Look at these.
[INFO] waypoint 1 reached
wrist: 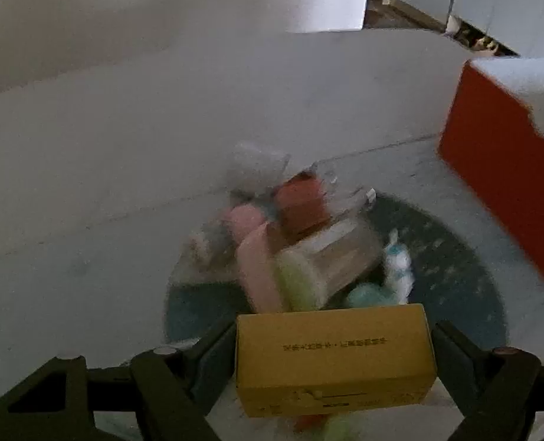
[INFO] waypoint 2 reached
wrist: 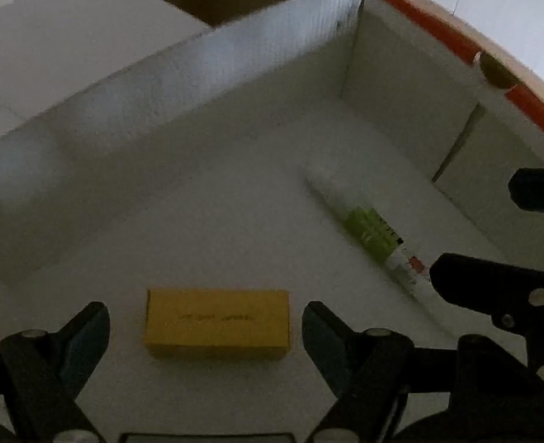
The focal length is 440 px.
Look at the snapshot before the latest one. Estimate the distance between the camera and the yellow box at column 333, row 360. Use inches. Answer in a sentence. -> The distance between the lens and the yellow box at column 333, row 360 is 5.2 inches.
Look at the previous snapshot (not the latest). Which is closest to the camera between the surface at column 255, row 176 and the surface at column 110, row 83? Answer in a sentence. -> The surface at column 255, row 176 and the surface at column 110, row 83 differ in depth, and the closer of them is the surface at column 255, row 176.
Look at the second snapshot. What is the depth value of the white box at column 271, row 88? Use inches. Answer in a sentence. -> The white box at column 271, row 88 sits 10.7 inches from the camera.
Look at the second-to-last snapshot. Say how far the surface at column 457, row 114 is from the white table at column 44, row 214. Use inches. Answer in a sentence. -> The actual distance between the surface at column 457, row 114 and the white table at column 44, row 214 is close to 15.4 inches.
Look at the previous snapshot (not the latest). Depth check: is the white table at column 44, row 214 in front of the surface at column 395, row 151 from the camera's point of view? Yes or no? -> yes
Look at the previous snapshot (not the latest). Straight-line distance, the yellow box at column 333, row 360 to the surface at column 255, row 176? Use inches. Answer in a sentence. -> From the yellow box at column 333, row 360 to the surface at column 255, row 176 it is 9.3 inches.
